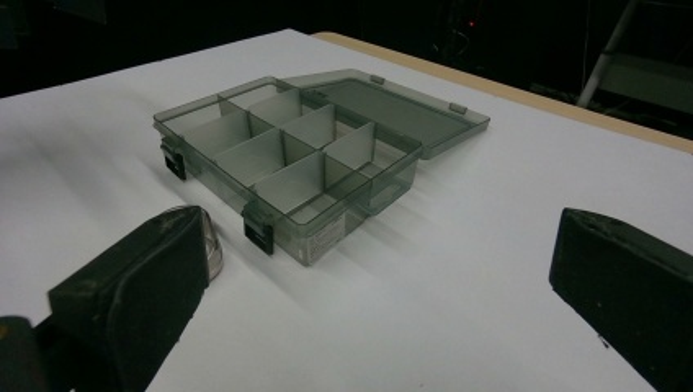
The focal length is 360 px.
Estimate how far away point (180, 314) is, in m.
0.070
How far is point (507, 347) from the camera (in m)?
0.196
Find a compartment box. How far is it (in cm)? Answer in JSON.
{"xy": [304, 146], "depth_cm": 28.1}
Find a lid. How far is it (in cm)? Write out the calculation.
Pixel: (437, 121)
Opposite edges: (291, 78), (463, 139)
Apparent span = √((463 − 291)² + (139 − 78)²) = 182 px
Actual span ≈ 20.3 cm
Distance = focal length × actual span ÷ apparent span = 360 × 20.3 ÷ 182 = 40.2 cm
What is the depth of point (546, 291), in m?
0.225
